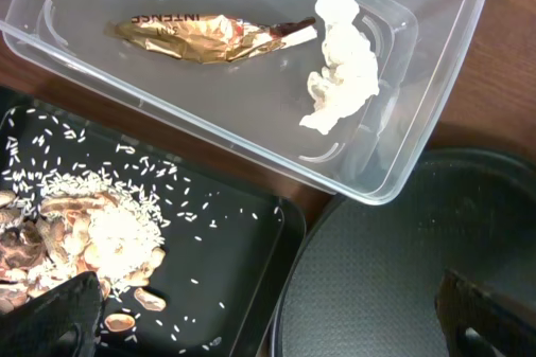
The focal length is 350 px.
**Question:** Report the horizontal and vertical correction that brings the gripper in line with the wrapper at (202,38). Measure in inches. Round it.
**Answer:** 2 in to the left, then 2 in up.

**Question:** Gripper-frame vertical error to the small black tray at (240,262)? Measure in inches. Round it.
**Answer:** 6 in down.

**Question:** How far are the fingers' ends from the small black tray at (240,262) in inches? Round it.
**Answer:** 9 in.

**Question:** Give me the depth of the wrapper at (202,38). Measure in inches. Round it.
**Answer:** 11 in.

